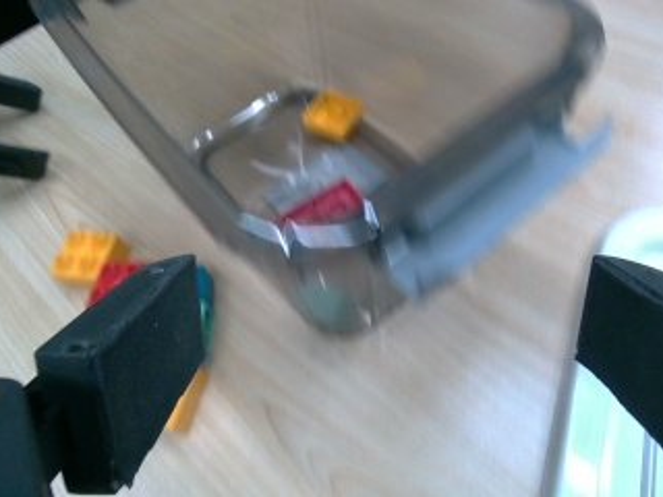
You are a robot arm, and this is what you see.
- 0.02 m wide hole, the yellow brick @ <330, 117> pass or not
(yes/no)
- No.
